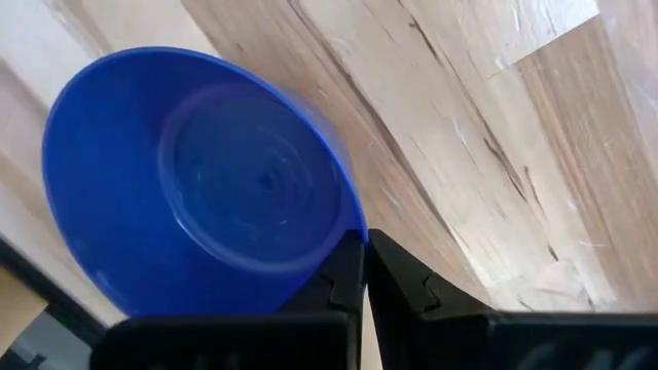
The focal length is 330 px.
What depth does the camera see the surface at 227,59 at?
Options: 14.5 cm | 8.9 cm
14.5 cm
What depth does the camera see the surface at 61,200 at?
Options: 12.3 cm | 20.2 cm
12.3 cm
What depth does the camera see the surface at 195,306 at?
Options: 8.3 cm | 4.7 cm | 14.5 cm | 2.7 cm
14.5 cm
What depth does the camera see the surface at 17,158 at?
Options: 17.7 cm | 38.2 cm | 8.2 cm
17.7 cm
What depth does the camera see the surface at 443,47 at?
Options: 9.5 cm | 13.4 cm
13.4 cm
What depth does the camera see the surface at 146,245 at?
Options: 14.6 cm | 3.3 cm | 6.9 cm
14.6 cm
